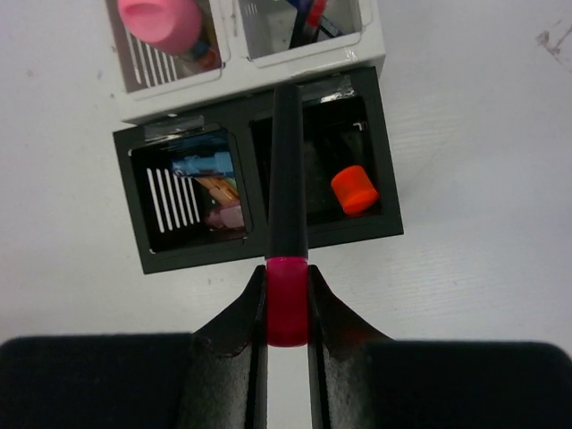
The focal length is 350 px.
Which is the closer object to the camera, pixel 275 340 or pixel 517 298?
pixel 275 340

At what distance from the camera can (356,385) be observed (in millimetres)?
46

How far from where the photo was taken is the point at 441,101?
1.080ft

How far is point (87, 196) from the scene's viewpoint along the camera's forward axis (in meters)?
0.407

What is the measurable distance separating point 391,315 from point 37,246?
1.402 feet

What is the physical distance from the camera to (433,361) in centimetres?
3.3

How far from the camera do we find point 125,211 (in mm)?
400

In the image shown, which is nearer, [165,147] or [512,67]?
[165,147]

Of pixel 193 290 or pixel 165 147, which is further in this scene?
pixel 193 290

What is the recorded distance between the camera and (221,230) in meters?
0.332

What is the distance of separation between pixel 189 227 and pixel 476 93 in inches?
11.48

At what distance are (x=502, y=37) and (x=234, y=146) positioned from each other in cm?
26.8

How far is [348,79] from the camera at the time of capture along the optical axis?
21.8 centimetres

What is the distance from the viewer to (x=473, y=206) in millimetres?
336

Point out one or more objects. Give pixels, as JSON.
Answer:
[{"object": "black mesh organizer", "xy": [197, 255]}]

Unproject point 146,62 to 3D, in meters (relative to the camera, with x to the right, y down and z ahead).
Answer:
(-0.110, -0.118, 0.260)

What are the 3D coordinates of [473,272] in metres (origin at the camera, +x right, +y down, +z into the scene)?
(0.177, 0.051, 0.343)

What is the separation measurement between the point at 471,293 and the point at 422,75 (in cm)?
21.7
